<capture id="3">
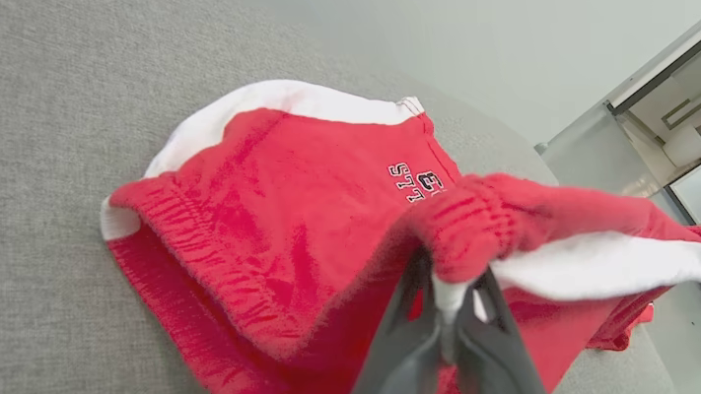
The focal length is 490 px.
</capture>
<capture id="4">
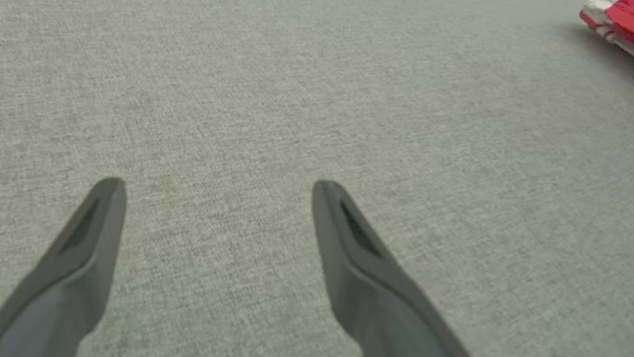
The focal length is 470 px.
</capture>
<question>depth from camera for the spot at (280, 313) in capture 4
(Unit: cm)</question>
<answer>13.5 cm</answer>
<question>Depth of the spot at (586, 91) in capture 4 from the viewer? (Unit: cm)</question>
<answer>32.5 cm</answer>
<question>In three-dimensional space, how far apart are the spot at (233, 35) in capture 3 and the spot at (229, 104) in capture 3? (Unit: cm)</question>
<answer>9.8 cm</answer>
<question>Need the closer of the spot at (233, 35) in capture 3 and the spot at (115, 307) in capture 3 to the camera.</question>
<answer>The spot at (115, 307) in capture 3</answer>
